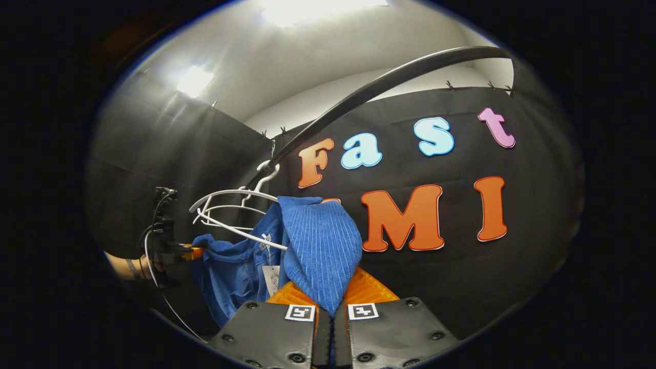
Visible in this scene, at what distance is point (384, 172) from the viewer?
0.74m

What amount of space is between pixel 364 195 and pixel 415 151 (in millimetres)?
344

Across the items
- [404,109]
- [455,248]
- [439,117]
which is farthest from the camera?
[404,109]

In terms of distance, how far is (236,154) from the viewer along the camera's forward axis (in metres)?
1.04

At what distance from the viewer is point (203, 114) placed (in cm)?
80.6

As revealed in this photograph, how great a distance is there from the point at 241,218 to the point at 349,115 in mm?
1035

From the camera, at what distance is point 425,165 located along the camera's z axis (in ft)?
2.07

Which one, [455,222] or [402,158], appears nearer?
[455,222]

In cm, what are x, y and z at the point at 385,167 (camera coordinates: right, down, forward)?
(26.9, -11.4, 74.8)

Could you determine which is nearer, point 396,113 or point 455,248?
point 455,248

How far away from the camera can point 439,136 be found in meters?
0.61

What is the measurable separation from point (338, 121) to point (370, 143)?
0.35 metres

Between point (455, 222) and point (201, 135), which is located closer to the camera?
point (455, 222)

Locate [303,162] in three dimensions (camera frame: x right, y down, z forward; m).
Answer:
(-0.174, -0.202, 1.089)

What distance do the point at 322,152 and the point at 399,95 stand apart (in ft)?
2.23

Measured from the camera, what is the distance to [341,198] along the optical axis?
2.779 feet

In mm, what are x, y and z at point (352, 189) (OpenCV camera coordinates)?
(120, 6, 821)

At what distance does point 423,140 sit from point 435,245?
21.25 inches

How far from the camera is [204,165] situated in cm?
82.2

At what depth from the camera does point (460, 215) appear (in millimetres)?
493

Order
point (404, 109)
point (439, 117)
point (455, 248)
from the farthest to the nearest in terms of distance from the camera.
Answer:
1. point (404, 109)
2. point (439, 117)
3. point (455, 248)

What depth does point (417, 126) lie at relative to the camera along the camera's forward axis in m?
0.69

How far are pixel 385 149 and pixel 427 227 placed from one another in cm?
47.2
